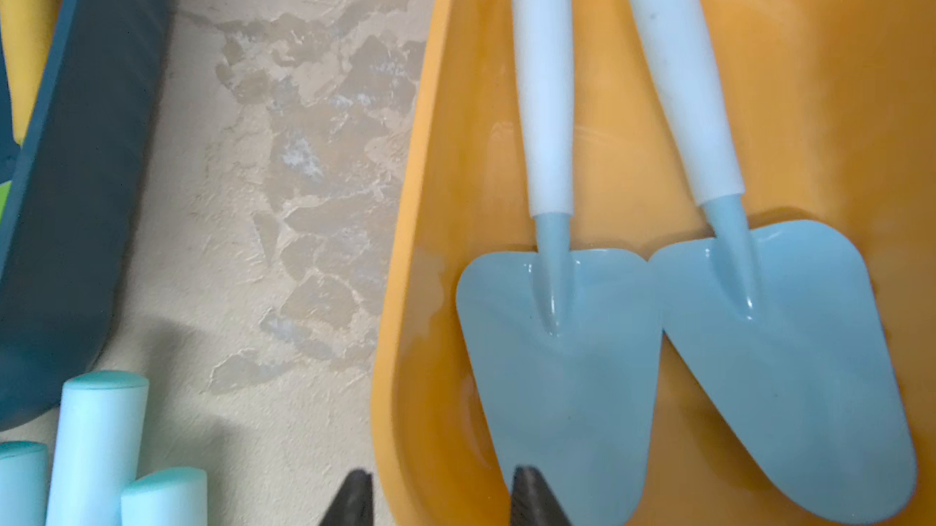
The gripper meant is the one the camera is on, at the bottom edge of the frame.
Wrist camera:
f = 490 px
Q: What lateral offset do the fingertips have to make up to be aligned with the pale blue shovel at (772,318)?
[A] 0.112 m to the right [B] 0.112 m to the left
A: A
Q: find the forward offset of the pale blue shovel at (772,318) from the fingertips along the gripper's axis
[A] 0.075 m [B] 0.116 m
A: A
